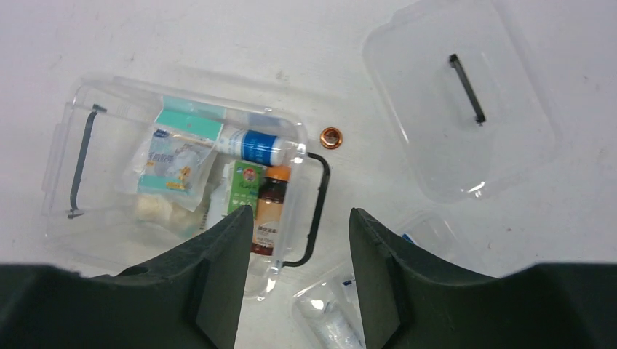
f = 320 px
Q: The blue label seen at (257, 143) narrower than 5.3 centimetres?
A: Yes
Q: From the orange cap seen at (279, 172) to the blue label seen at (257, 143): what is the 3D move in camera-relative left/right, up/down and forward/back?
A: 2.1 centimetres left, 3.0 centimetres up, 2.4 centimetres back
